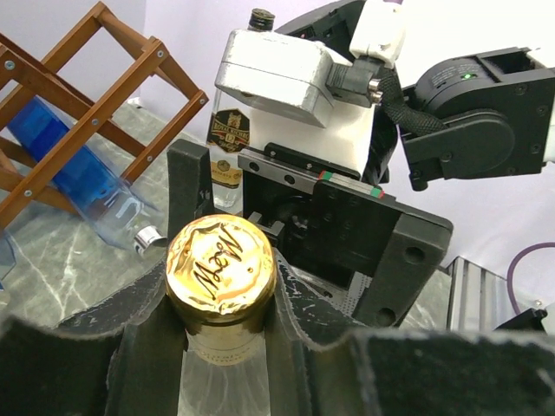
What distance is pixel 530,102 from the camera at? (in cm)
I'd say 20 centimetres.

is pixel 535,279 nearer to camera compared to pixel 543,22
Write 1 for yes and 0 for no.
0

Which one is deeper in the image, pixel 309,305 or pixel 545,121?
Pixel 545,121, it's more distant.

Estimate the distance from the camera to pixel 73,306. (in cm)
About 39 centimetres.

Quick sanity check: pixel 175,42 more than 30 centimetres out from the camera? Write 1 for yes and 0 for no.
1

